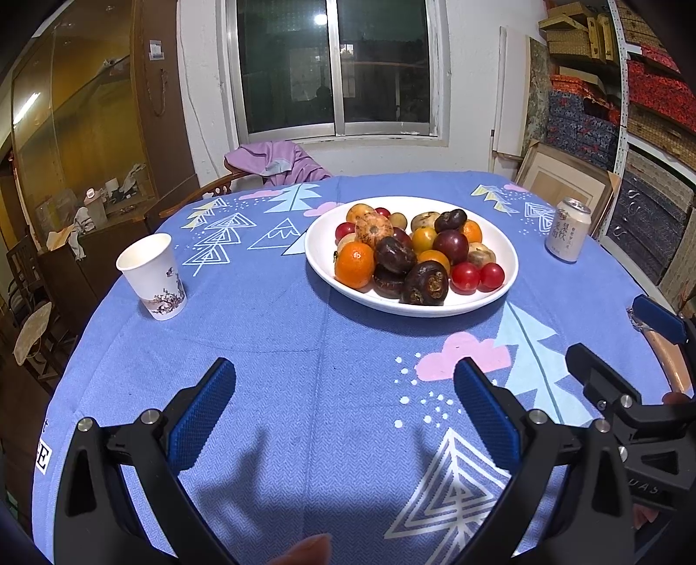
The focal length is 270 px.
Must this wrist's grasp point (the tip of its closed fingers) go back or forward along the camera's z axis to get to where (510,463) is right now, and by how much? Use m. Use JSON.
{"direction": "back", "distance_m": 0.080}

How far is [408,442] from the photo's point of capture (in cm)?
16.1

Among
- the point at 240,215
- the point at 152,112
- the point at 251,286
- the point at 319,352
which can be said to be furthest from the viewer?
the point at 152,112

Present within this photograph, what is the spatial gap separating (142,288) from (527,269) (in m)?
0.47

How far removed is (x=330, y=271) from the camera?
0.948 ft

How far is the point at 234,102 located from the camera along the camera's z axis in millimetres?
1108

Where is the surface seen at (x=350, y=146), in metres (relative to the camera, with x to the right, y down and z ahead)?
(0.032, -0.722, 1.251)

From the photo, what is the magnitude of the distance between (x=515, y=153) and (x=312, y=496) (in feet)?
5.79

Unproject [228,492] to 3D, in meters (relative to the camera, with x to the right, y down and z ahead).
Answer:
(-0.079, 0.142, 0.130)

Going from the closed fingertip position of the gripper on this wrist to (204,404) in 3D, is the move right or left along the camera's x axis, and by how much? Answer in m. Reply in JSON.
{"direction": "left", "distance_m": 0.046}

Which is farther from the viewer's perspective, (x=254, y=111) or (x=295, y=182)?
(x=254, y=111)

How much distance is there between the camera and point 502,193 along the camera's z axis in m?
0.50

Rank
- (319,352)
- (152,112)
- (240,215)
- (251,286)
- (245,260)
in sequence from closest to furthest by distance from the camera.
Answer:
(319,352), (251,286), (245,260), (240,215), (152,112)

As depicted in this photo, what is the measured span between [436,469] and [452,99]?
154.1 centimetres

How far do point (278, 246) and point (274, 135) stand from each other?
1.23m

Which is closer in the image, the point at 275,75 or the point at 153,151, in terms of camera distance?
the point at 153,151

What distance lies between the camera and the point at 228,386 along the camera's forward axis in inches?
3.69

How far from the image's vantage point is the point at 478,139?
3.976 ft

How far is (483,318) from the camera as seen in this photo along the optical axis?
24.4 centimetres

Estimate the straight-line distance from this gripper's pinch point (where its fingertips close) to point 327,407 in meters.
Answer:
0.08

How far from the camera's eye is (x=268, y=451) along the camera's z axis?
15.8 cm

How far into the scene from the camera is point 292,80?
1.10m

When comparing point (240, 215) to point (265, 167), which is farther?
point (265, 167)

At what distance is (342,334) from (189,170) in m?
1.36

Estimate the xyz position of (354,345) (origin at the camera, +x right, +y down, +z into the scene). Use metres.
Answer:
(0.009, 0.052, 0.231)

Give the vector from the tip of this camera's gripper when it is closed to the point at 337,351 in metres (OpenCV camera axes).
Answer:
(-0.005, 0.022, 0.096)

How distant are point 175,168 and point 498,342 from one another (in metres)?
1.37
